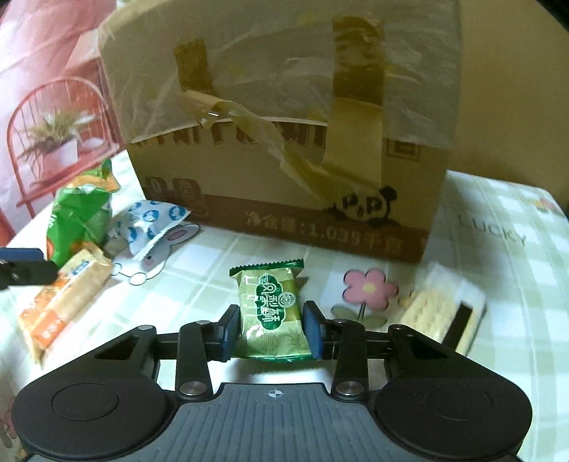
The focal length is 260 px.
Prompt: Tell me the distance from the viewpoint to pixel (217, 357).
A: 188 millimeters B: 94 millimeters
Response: B

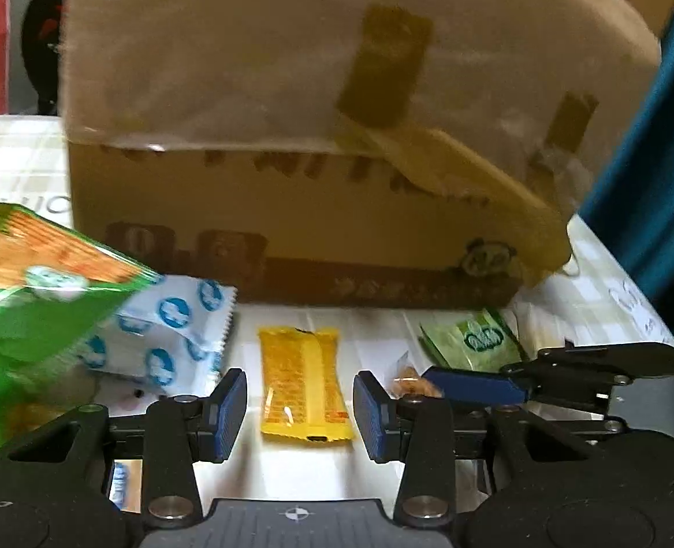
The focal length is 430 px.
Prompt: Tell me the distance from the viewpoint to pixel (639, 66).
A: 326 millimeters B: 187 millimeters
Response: B

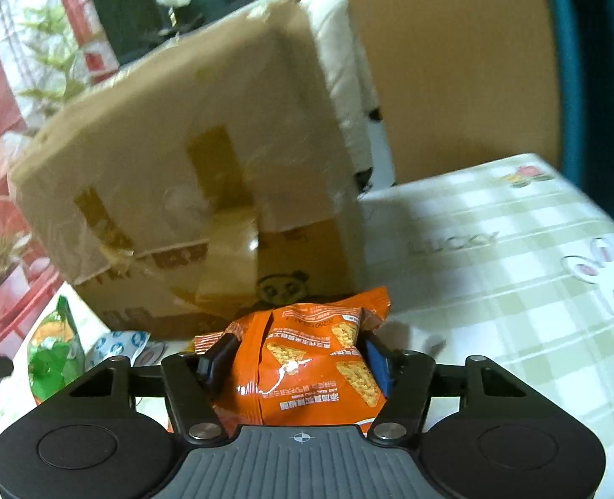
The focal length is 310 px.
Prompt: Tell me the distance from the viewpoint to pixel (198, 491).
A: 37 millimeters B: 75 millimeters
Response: A

